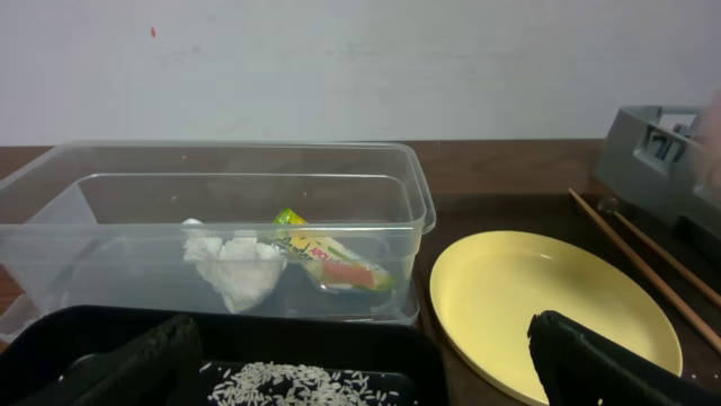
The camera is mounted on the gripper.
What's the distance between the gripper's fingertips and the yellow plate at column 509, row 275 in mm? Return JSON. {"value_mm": 287}
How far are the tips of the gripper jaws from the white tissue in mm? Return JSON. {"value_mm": 182}
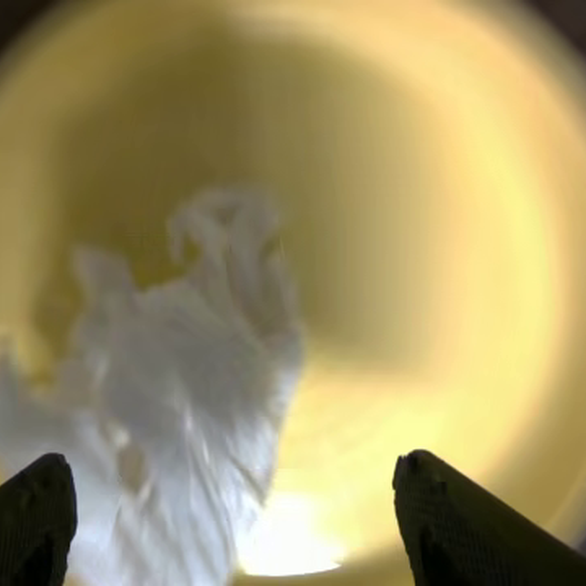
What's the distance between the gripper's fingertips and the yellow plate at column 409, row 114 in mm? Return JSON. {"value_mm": 110}
